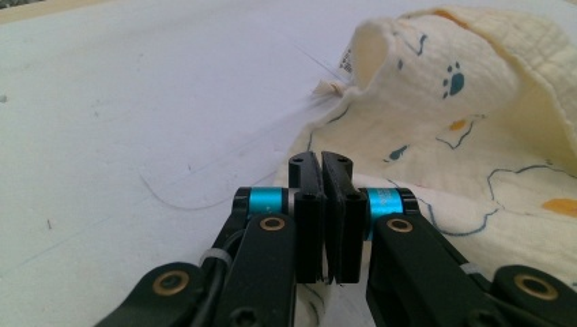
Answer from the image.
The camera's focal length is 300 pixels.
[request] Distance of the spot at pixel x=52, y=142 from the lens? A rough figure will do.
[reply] About 16 cm from the camera.
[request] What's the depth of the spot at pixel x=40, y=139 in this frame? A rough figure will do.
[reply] 16 cm or so.
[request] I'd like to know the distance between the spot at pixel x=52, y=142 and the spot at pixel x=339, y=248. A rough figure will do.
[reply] Somewhere around 17 cm.
